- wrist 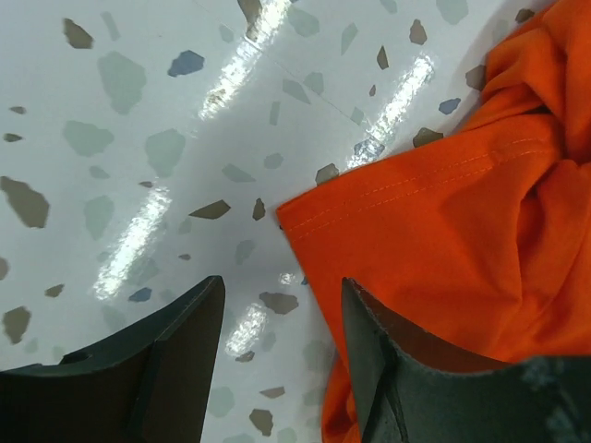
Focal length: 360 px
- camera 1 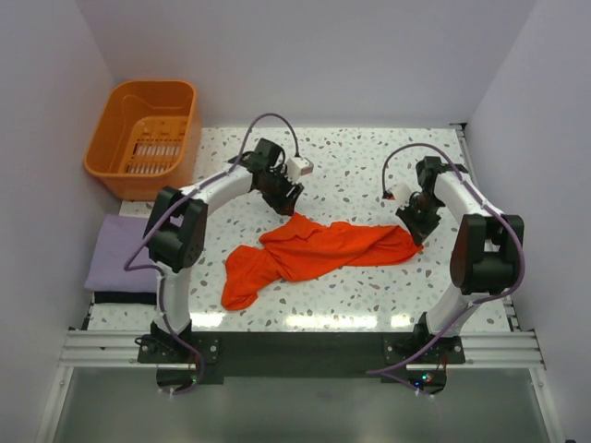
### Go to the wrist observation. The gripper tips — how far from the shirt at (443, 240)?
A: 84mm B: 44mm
A

